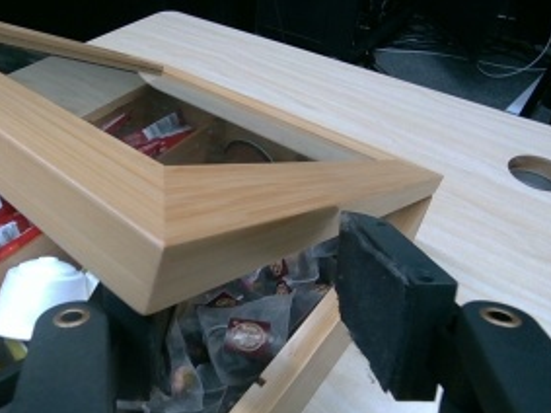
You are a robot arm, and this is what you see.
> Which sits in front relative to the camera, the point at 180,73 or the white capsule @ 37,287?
white capsule @ 37,287
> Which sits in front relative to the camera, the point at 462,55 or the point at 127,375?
point at 127,375
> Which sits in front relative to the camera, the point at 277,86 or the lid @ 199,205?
lid @ 199,205
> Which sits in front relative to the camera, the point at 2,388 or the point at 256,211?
point at 2,388
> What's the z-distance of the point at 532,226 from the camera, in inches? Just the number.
13.7
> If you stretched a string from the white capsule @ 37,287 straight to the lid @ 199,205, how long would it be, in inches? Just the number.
6.0
